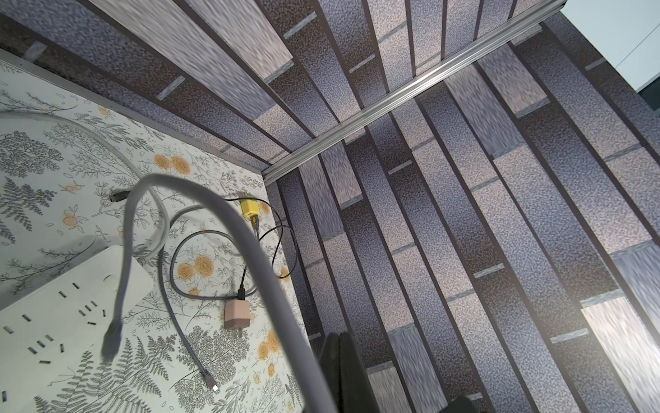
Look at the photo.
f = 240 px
the pink adapter at (236, 315) camera depth:
0.44 metres
z offset pixel (622, 164) from pixel (152, 57):
0.10 metres
pixel (605, 259) depth from viewpoint:
0.51 metres
